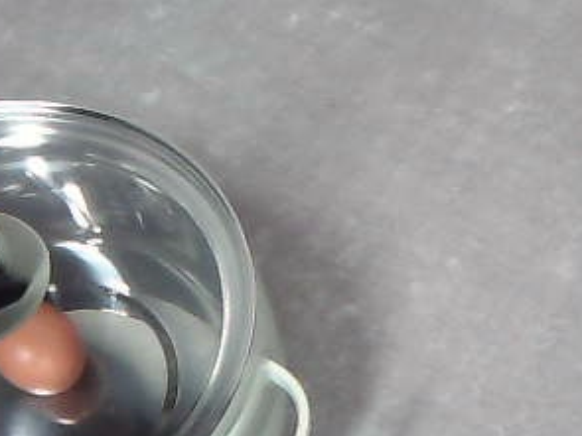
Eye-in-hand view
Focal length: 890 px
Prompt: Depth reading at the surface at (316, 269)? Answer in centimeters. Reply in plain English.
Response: Around 58.3 centimeters.

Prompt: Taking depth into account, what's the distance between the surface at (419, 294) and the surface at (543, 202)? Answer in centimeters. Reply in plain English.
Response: Close to 11.4 centimeters.

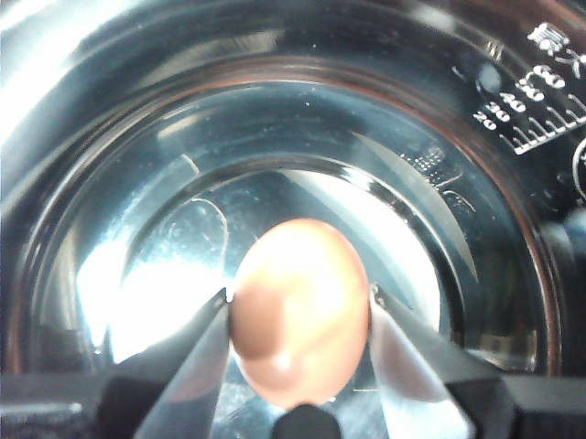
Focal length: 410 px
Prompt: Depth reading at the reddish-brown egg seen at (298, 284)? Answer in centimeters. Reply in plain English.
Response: Around 11.0 centimeters.

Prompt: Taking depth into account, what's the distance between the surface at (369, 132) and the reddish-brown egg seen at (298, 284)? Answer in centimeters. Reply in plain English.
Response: Close to 7.8 centimeters.

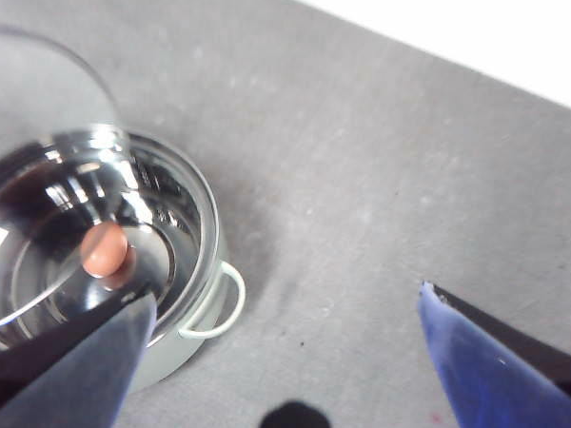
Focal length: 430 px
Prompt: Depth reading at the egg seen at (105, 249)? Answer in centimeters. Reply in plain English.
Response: Around 42.2 centimeters.

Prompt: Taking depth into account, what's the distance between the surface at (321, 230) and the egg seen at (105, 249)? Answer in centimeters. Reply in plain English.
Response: Close to 25.5 centimeters.

